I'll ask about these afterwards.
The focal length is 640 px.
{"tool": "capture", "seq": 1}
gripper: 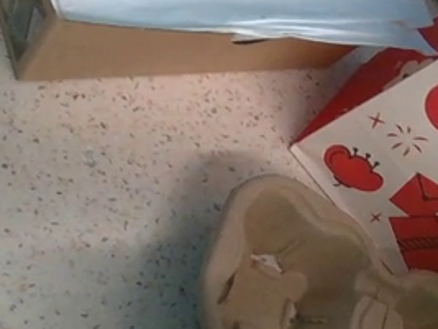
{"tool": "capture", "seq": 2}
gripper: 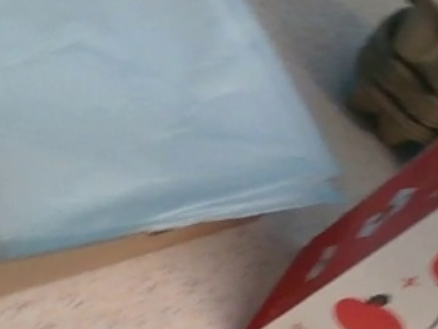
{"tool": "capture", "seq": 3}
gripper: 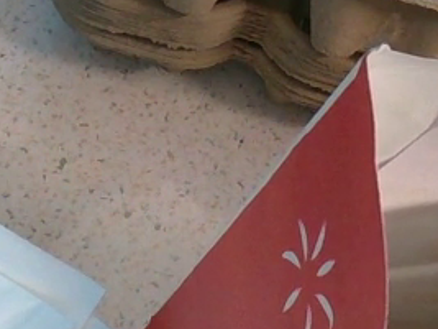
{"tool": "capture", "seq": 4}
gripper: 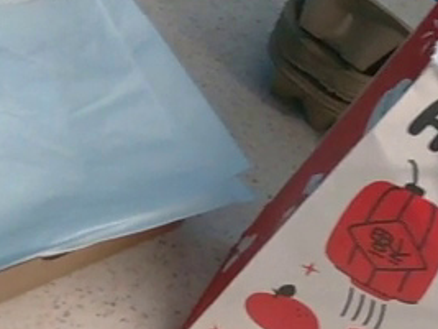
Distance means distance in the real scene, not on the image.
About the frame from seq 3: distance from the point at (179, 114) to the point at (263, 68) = 62mm
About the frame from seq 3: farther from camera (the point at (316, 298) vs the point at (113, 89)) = the point at (113, 89)
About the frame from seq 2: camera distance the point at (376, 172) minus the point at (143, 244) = 172mm
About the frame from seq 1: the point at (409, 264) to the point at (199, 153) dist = 151mm
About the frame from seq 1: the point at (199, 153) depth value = 355mm
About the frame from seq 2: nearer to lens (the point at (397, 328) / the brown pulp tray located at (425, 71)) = the point at (397, 328)
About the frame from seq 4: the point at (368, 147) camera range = 225mm
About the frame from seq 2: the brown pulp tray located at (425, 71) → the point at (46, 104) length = 287mm
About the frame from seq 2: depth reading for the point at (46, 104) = 397mm
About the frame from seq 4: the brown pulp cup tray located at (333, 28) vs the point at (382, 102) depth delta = 244mm
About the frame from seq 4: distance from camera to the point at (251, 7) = 635mm
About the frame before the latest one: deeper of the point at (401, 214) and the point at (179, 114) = the point at (179, 114)
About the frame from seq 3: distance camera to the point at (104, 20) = 318mm
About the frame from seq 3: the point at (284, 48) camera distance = 325mm
